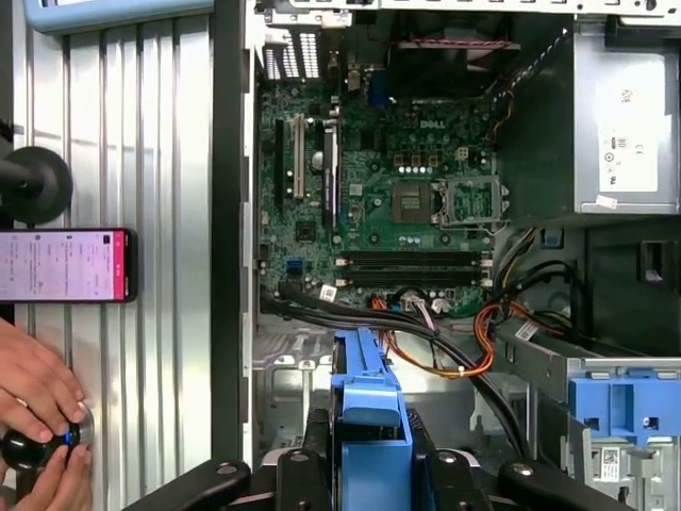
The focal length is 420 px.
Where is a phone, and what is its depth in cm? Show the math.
Location: (48, 265)
Opposite edges: (69, 229), (69, 302)
Apparent size = 302 - 229 = 73 px
Actual size ≈ 7.8 cm
Distance = focal length * actual size / apparent size = 420 * 7.8 / 73 = 44.9 cm
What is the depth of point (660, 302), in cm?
34.4
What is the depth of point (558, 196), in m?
0.33
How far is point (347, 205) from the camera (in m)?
0.44
